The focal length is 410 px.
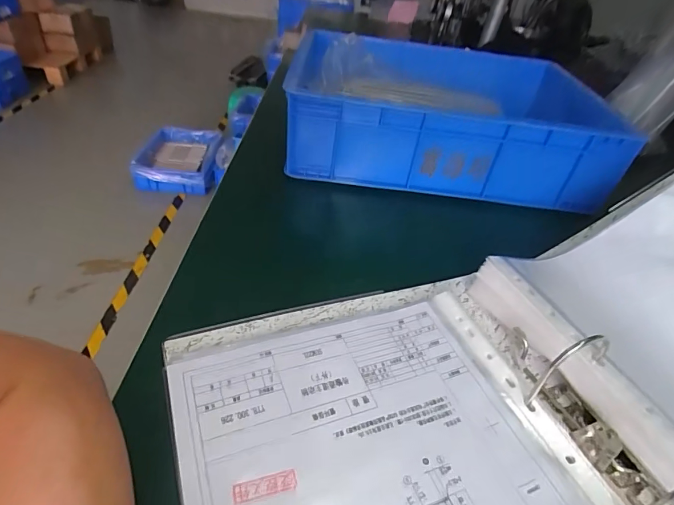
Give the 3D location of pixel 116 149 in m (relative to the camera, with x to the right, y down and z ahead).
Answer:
(-0.945, -0.443, 1.765)

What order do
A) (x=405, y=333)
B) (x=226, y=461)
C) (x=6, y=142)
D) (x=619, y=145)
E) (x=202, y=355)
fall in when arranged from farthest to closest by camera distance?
(x=6, y=142) > (x=619, y=145) > (x=405, y=333) > (x=202, y=355) > (x=226, y=461)

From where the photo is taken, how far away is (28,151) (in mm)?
1712

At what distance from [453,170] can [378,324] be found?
243 millimetres

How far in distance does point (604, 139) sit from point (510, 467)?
36.5 centimetres

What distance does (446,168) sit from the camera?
0.488 meters

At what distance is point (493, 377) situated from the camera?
306mm

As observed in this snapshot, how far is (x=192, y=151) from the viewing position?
1783mm

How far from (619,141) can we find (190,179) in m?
1.466

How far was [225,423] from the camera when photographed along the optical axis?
10.09 inches

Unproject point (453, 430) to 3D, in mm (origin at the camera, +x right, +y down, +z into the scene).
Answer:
(77, 118, 273)

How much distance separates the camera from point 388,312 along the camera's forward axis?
347 millimetres

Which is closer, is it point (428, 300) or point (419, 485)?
point (419, 485)

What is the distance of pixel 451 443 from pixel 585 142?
0.363m

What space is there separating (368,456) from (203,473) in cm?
9.7

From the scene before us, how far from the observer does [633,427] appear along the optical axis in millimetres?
259

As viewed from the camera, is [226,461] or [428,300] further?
[428,300]

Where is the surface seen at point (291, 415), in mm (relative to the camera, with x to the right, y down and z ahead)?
(-29, 105, 266)

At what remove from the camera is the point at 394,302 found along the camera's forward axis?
1.183 feet

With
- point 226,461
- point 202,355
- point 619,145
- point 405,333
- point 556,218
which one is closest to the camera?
point 226,461

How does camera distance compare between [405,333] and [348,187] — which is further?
[348,187]

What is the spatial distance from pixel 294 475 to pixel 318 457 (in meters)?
0.018

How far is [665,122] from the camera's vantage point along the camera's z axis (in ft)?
1.990
